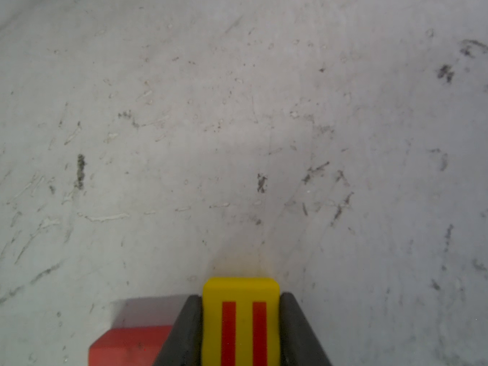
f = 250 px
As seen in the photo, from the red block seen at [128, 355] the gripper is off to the right.
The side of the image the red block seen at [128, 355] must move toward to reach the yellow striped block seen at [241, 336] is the right.
